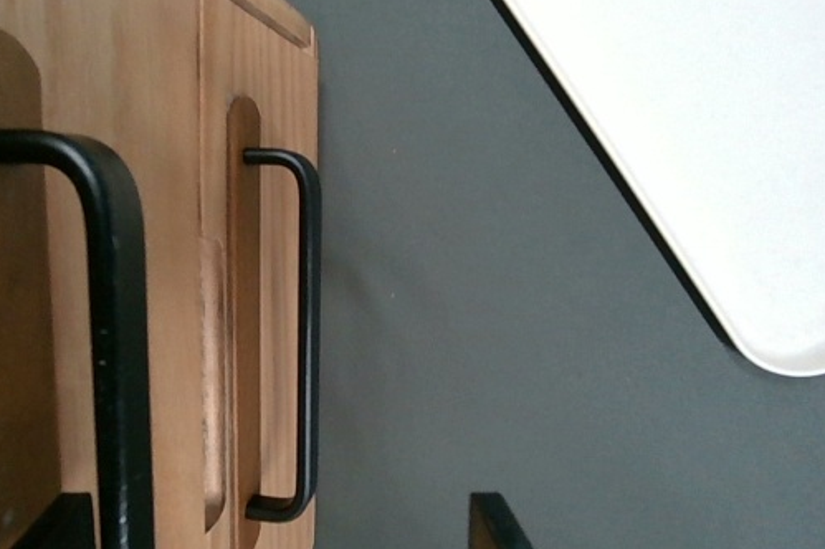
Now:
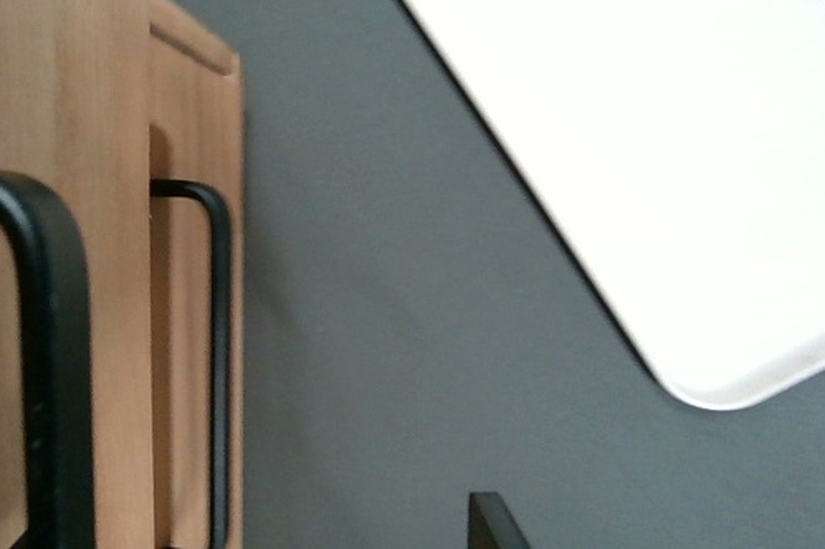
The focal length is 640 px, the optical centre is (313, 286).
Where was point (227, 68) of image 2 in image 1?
[304, 41]
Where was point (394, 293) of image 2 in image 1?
[466, 259]
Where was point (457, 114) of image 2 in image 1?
[532, 82]
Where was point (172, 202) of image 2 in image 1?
[260, 169]
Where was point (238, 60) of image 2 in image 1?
[313, 33]
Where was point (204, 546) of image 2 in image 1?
[289, 494]
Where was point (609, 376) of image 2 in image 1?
[683, 341]
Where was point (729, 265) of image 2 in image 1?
[814, 230]
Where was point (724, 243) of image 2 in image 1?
[809, 208]
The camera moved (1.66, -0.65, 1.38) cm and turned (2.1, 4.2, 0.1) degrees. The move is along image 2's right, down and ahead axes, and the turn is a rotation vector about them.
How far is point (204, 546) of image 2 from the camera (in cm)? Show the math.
Same point in image 1: (289, 494)
Lens distortion: small
Corrected for the turn = (289, 494) rotated by (-2.1, -4.2, -0.1) degrees = (242, 522)
Parallax in x = 242 - 204 = 38 px
Pixels from centre = 242 - 313 = -71 px
Depth = (focal length × move right - pixels from centre × move ahead) / parallax = (640 × 1.66 - (-71) × 1.38) / 38 = (1062.4 - (-97.98)) / 38 = 1160.38 / 38 = 30.5 cm
